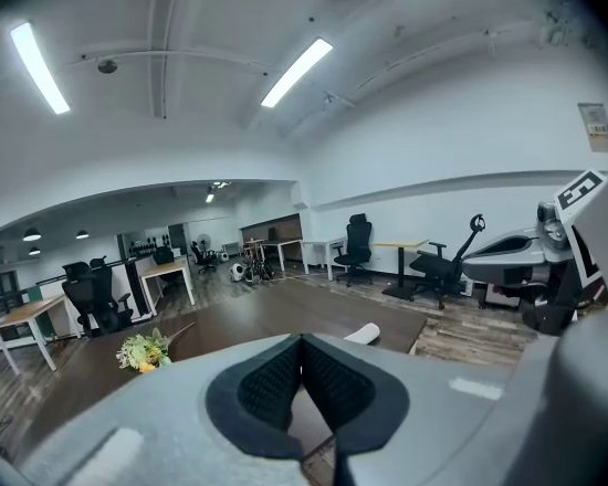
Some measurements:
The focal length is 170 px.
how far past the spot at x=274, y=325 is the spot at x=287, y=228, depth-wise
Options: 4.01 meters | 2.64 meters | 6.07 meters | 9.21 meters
4.01 meters

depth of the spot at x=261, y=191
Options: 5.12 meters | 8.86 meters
5.12 meters

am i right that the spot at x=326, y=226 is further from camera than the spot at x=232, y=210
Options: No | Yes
No

